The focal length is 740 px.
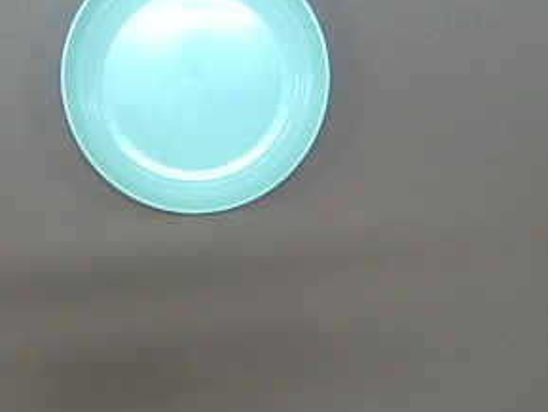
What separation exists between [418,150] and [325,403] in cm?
21.8

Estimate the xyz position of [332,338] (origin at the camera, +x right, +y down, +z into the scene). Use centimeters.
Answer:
(4.5, 10.8, 61.1)

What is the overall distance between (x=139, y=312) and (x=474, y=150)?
0.293 meters

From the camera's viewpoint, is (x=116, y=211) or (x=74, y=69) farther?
(x=116, y=211)

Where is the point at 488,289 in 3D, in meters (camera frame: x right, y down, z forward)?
(0.169, 0.067, 0.623)

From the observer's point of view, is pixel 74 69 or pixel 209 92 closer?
pixel 74 69

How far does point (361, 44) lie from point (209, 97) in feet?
0.404

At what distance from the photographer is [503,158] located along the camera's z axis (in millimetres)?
608

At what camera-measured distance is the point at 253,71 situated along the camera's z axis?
0.564 metres

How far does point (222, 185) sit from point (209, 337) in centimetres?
12.7

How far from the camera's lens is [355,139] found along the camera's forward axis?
58.9cm

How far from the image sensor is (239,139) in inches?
22.40

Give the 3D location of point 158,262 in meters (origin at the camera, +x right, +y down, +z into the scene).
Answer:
(-0.093, 0.045, 0.581)

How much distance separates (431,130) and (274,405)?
0.254m

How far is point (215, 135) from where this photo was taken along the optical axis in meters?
0.567

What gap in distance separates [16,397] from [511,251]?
0.417 metres

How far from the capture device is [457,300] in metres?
0.621

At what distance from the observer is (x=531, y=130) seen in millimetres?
608

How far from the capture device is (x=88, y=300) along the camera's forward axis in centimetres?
57.7

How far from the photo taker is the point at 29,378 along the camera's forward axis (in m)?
0.579

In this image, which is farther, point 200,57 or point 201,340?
point 201,340
